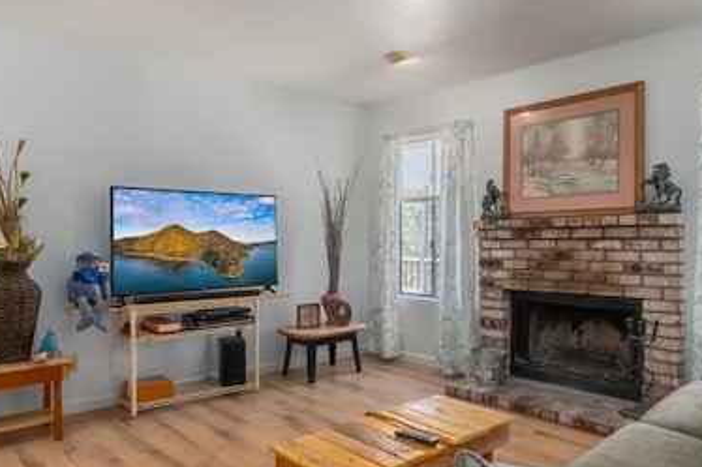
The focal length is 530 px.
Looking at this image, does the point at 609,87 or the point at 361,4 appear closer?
the point at 361,4

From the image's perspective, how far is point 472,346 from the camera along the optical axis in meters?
4.36

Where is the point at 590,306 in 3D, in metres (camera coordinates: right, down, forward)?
(1.68, 0.52, 3.66)

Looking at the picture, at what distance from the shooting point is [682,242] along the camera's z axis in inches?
128

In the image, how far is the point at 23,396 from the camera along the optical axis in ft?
11.2

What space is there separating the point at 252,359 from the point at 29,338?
5.78 ft

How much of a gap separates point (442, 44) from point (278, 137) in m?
1.75

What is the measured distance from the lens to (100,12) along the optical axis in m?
3.08

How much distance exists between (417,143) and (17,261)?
3.36 m

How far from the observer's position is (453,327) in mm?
4500

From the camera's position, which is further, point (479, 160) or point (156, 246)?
point (479, 160)

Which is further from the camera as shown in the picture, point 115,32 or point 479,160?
point 479,160

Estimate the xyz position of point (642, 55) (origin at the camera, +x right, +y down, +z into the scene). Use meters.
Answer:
(1.94, -1.18, 3.47)

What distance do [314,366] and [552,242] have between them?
80.9 inches

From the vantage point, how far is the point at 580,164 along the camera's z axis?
3.72 meters

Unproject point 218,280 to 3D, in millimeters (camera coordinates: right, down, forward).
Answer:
(-1005, 360, 4047)

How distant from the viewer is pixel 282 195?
4.74 metres

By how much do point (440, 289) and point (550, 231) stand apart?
1251 millimetres

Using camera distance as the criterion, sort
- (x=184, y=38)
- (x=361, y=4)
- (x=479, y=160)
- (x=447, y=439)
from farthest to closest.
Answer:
(x=479, y=160) > (x=184, y=38) > (x=361, y=4) > (x=447, y=439)

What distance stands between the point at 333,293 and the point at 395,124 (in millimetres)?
1745

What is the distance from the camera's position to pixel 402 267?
16.8 feet

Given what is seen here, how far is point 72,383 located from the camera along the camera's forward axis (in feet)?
11.8

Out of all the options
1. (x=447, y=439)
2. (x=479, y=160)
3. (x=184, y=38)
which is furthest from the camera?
(x=479, y=160)
